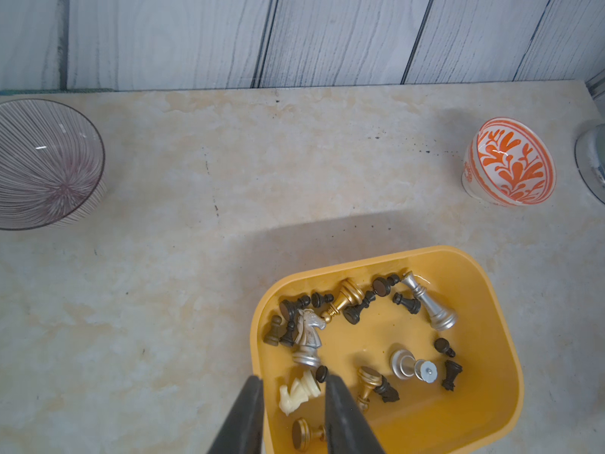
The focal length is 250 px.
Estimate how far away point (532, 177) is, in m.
0.334
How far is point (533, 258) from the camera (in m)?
0.352
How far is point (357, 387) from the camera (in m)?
0.265
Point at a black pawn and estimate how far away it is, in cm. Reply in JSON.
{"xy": [352, 311], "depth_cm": 26.8}
